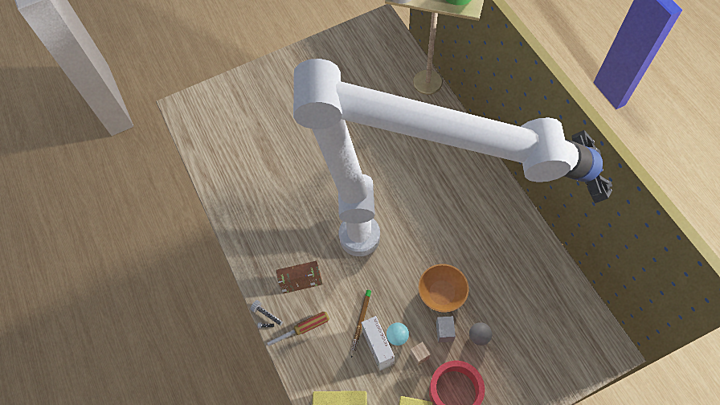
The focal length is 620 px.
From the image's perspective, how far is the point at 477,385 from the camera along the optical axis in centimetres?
112.4

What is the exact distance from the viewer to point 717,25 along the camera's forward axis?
7.850 ft

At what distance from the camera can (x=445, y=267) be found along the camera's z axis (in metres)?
1.234

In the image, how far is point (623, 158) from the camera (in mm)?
1076

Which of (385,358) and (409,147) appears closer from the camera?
(385,358)

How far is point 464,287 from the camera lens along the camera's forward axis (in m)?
1.220

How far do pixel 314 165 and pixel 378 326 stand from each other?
41.0cm

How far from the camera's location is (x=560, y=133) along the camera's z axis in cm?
88.4

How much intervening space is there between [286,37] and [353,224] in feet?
4.814

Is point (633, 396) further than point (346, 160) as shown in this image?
Yes

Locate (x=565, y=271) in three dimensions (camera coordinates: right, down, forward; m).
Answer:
(0.412, 0.138, 1.251)

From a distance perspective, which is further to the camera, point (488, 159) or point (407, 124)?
point (488, 159)

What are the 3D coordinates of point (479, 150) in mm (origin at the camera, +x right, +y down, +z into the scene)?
(168, -73, 876)

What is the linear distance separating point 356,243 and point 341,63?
1.588 feet

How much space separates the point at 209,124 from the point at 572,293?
2.859 feet

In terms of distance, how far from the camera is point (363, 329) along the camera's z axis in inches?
45.84

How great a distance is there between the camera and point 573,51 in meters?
2.364
